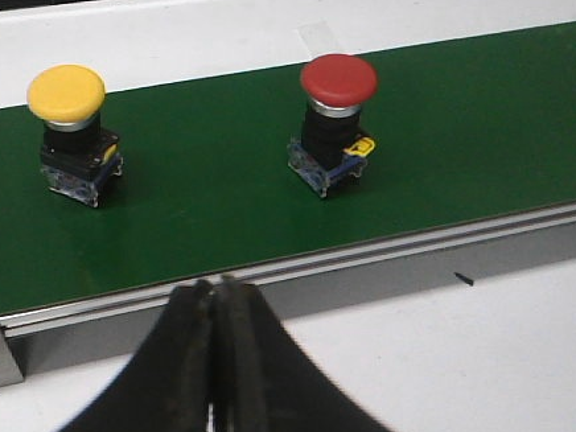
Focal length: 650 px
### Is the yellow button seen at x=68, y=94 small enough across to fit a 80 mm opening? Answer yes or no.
yes

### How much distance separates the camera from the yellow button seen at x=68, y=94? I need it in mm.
321 mm

